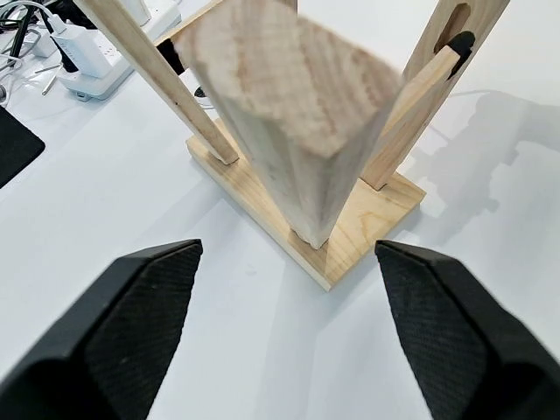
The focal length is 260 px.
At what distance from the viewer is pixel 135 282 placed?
0.062 meters

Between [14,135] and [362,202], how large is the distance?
518mm

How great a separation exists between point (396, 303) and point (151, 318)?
0.072m

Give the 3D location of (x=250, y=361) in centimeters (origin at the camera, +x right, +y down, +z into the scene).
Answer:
(-3.0, 11.4, 22.8)

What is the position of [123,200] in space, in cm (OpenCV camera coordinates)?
(-19.4, -3.5, 31.8)

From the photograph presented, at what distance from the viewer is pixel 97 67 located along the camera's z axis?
1.235 feet

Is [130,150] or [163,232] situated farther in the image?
[130,150]

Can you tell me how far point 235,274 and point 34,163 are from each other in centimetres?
34.2

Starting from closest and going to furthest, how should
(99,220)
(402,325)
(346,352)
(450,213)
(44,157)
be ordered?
(402,325), (346,352), (450,213), (99,220), (44,157)

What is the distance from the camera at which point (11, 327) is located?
266mm

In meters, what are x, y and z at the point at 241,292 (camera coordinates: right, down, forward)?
(-0.043, 0.061, 0.255)

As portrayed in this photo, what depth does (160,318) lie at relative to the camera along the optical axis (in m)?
0.071

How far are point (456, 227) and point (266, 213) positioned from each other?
0.184 metres

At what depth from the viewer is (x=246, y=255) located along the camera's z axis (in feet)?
0.888

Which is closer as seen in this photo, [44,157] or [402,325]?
[402,325]

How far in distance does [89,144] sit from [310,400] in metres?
0.412

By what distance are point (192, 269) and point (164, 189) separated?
258 millimetres

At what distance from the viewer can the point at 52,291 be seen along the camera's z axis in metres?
0.278

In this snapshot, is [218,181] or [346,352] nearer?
[346,352]

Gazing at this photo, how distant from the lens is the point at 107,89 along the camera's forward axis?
397 millimetres

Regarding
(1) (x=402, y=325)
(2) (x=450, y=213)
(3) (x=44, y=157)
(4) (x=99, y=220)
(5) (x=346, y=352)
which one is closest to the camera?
(1) (x=402, y=325)

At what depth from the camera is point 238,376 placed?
0.225 m

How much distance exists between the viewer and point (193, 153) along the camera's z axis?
307 millimetres
